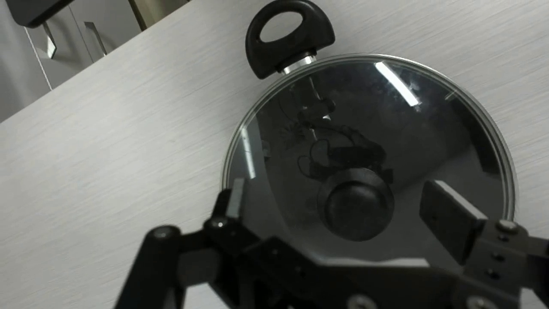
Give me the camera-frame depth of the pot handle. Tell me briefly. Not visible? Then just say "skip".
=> Maybe 11.4 inches.
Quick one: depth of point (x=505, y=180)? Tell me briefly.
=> 9.9 inches from the camera.
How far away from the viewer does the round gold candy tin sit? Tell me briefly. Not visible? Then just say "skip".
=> skip
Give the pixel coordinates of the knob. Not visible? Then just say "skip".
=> (x=356, y=210)
